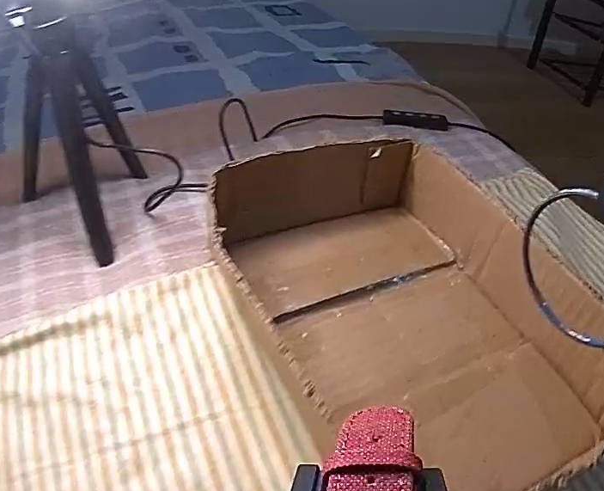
[request] The spot at [560, 38]: how much farther than the spot at [133, 253]? Round it.
[reply] 166 cm
[request] If I'm looking through this camera, how far away is the spot at [355, 95]? Round it.
[reply] 61 cm
[request] What depth would a depth sensor at the camera report for the spot at [536, 10]? Round it.
[reply] 195 cm
[request] So how far away from us is the spot at [405, 152] in this picture? Round it.
[reply] 39 cm
[request] Estimate the distance between the camera and the spot at [414, 481]. Round it.
[reply] 10 cm
[request] How far does the camera sit from the spot at [374, 450]? Round it.
[reply] 11 cm
[request] distance between the spot at [560, 38] and the spot at [405, 152]? Round it.
[reply] 213 cm
